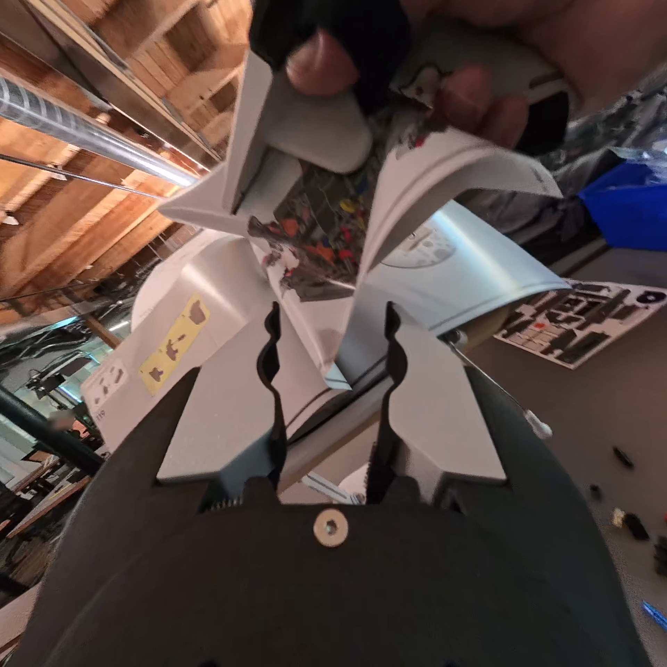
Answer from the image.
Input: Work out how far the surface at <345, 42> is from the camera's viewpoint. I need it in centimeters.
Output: 9.7
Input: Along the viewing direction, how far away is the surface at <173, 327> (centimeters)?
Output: 26.6
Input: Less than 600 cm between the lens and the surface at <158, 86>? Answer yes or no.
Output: Yes
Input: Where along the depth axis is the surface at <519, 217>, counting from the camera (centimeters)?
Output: 47.3
